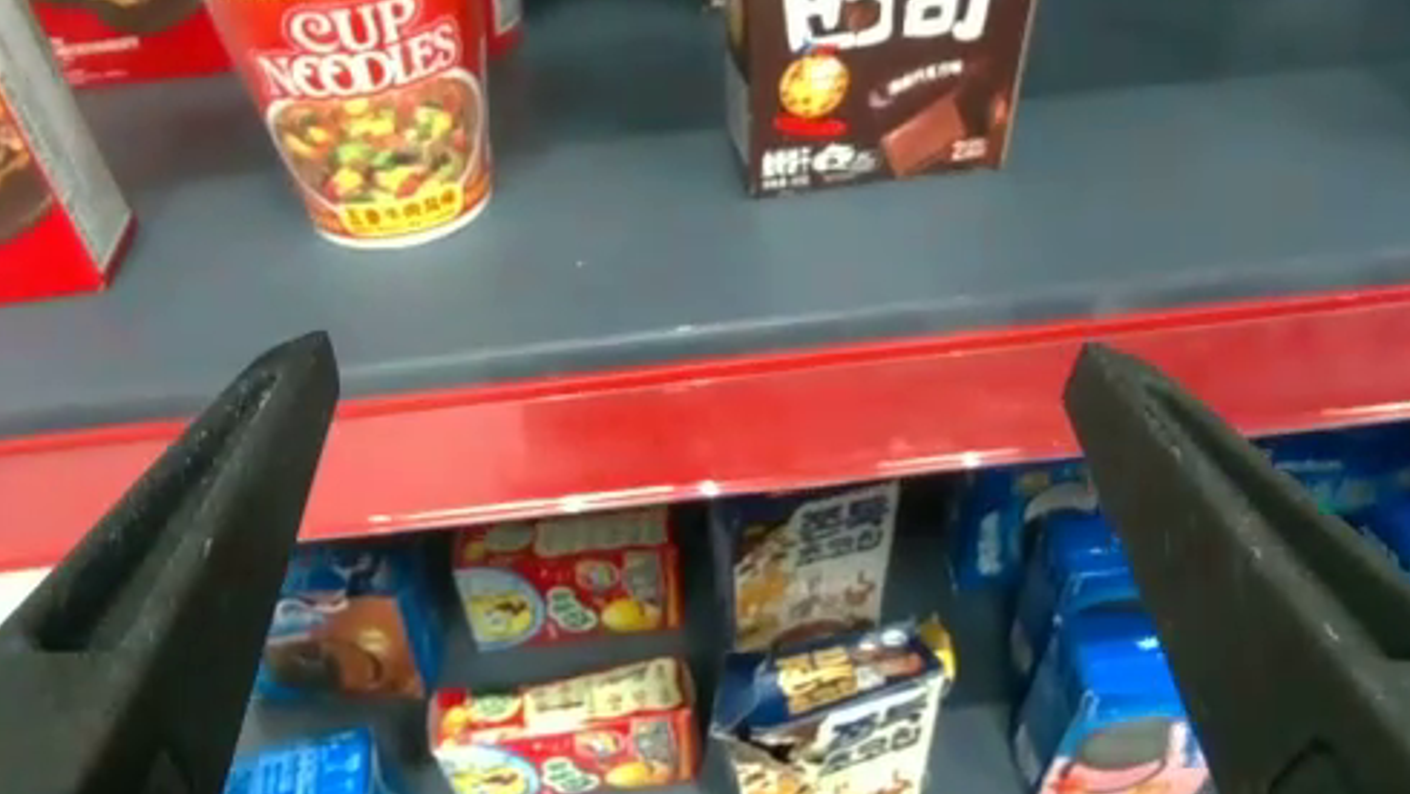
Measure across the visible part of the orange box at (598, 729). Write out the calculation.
True size: about 15.7 cm
Edges: (434, 754), (693, 716)
Size in pixels = sqrt((693 - 434)^2 + (754 - 716)^2) = 262 px
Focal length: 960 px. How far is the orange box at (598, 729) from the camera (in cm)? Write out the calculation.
Distance = focal length * true size / size in pixels = 960 * 15.7 / 262 = 57.5 cm
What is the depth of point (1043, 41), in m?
0.408
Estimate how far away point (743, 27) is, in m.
0.296
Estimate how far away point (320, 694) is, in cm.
65.3
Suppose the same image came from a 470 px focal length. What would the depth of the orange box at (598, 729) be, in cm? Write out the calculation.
Distance = focal length * true size / size in pixels = 470 * 15.7 / 262 = 28.2 cm
